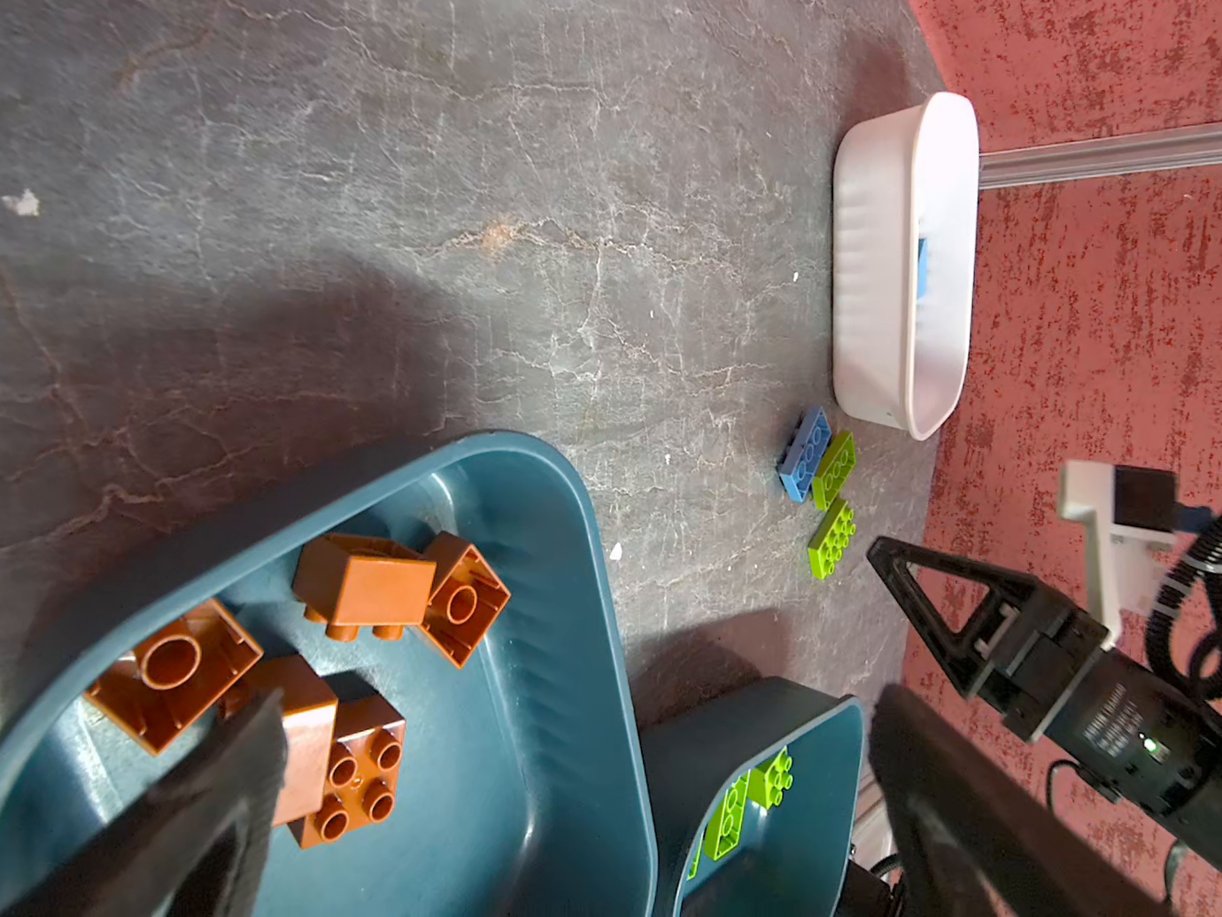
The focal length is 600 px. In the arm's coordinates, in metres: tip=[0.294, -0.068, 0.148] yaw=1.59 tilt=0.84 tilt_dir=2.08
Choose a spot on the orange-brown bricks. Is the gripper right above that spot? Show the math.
Orange-brown bricks: pixel (365, 586)
Spot straight below the gripper: (266, 517)
Error right in the image ≈ 0.016 m
Error up in the image ≈ -0.015 m
Image right, in the arm's axes = (cos(yaw), sin(yaw)) = (cos(1.59), sin(1.59)) = (-0.019, 1.000)
Image up, in the arm's axes = (-sin(yaw), cos(yaw)) = (-1.000, -0.019)
Move = error right · image right + error up · image up = 0.016 · (-0.019, 1.000) + (-0.015) · (-1.000, -0.019) = (0.015, 0.016) m
Goal = tip + move = (0.294, -0.068) + (0.015, 0.016) = (0.309, -0.052) m
Length of the move = √(0.015² + 0.016²) = 0.022 m
Lined up (within 0.02 m)? 0.022 ≥ 0.02, so no
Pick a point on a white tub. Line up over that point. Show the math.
White tub: pixel (871, 268)
Spot straight below the gripper: (266, 517)
Error right in the image ≈ 0.416 m
Error up in the image ≈ 0.092 m
Image right, in the arm's axes = (cos(yaw), sin(yaw)) = (cos(1.59), sin(1.59)) = (-0.019, 1.000)
Image up, in the arm's axes = (-sin(yaw), cos(yaw)) = (-1.000, -0.019)
Move = error right · image right + error up · image up = 0.416 · (-0.019, 1.000) + 0.092 · (-1.000, -0.019) = (-0.100, 0.414) m
Goal = tip + move = (0.294, -0.068) + (-0.100, 0.414) = (0.194, 0.346) m
Length of the move = √((-0.100)² + 0.414²) = 0.426 m
Lined up before moving (within 0.02 m)? 0.426 ≥ 0.02, so no
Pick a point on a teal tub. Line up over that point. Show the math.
Teal tub: pixel (544, 683)
Spot straight below the gripper: (266, 517)
Error right in the image ≈ 0.098 m
Error up in the image ≈ -0.085 m
Image right, in the arm's axes = (cos(yaw), sin(yaw)) = (cos(1.59), sin(1.59)) = (-0.019, 1.000)
Image up, in the arm's axes = (-sin(yaw), cos(yaw)) = (-1.000, -0.019)
Move = error right · image right + error up · image up = 0.098 · (-0.019, 1.000) + (-0.085) · (-1.000, -0.019) = (0.083, 0.100) m
Goal = tip + move = (0.294, -0.068) + (0.083, 0.100) = (0.377, 0.032) m
Length of the move = √(0.083² + 0.100²) = 0.130 m
Lined up before moving (within 0.02 m)? 0.130 ≥ 0.02, so no
